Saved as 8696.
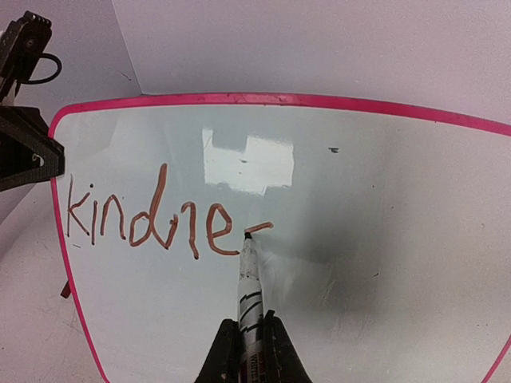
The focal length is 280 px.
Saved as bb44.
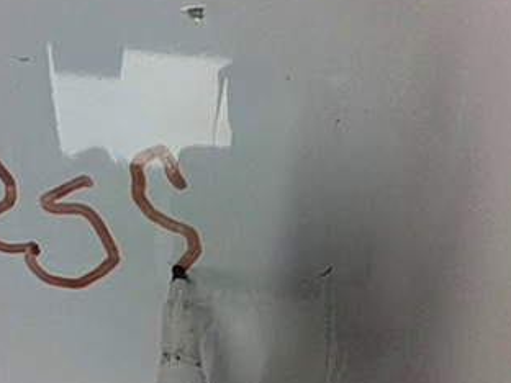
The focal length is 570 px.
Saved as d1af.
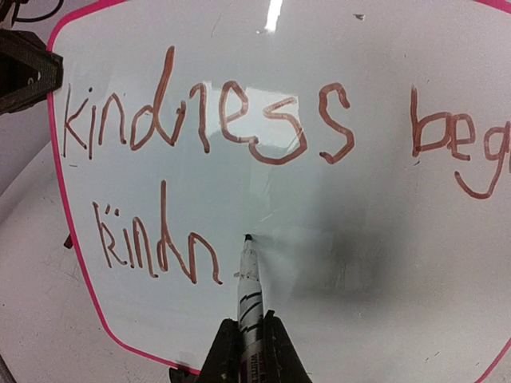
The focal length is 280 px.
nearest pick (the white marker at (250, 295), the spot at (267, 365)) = the spot at (267, 365)
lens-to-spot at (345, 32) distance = 3.9 in
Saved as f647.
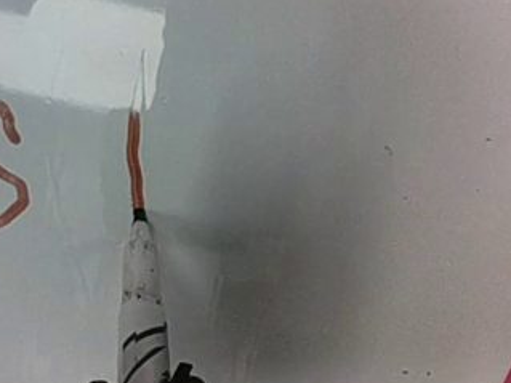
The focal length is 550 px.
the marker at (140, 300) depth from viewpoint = 4.5 in
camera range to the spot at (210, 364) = 6.1 in
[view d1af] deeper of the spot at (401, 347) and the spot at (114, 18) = the spot at (401, 347)
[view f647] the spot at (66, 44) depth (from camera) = 4.8 in
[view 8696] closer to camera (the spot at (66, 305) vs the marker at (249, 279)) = the marker at (249, 279)
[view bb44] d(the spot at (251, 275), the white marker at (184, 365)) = 1.3 in
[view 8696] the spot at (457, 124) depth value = 4.1 in
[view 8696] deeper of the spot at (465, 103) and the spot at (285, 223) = the spot at (465, 103)
